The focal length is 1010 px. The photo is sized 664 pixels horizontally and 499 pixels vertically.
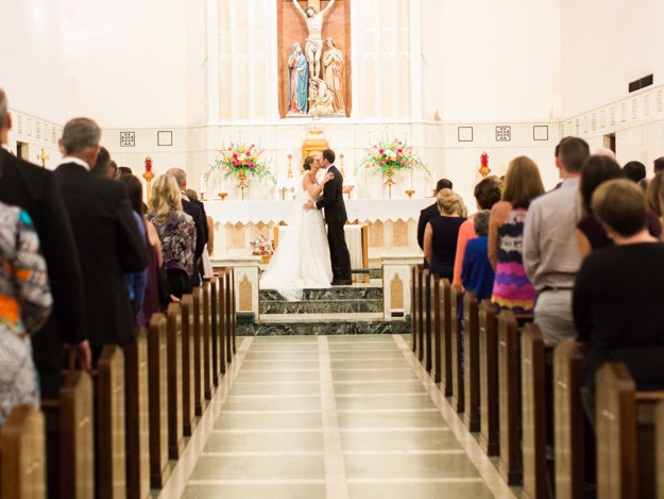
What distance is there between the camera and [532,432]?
4957mm

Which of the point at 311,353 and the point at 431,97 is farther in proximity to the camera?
the point at 431,97

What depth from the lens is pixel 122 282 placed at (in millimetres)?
4869

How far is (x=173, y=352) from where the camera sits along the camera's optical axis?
636 cm

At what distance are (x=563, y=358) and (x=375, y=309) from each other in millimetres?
8606

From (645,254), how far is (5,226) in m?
2.34

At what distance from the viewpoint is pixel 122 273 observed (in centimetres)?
487

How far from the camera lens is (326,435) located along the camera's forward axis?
688 centimetres

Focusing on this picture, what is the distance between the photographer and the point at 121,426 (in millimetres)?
4594

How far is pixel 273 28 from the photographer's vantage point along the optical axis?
1959 cm

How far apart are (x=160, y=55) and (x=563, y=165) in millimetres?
15615

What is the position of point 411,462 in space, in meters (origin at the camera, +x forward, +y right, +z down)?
(6.16, 0.48, 1.28)

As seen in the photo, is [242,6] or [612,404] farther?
[242,6]

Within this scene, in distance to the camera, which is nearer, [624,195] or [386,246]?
[624,195]

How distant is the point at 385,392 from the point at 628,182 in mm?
4697

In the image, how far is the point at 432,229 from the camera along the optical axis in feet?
30.1

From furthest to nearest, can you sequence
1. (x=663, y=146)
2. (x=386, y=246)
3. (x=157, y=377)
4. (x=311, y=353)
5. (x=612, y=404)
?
(x=386, y=246) > (x=663, y=146) > (x=311, y=353) > (x=157, y=377) > (x=612, y=404)

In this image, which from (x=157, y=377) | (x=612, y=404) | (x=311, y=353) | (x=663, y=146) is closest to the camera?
(x=612, y=404)

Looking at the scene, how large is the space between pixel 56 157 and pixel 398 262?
9.45 metres

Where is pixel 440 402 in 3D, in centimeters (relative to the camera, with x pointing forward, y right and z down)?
(796, 85, 119)

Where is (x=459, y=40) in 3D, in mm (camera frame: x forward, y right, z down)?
(20046, 2529, -4131)

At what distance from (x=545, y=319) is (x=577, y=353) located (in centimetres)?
106

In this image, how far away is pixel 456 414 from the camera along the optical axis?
7.51 meters
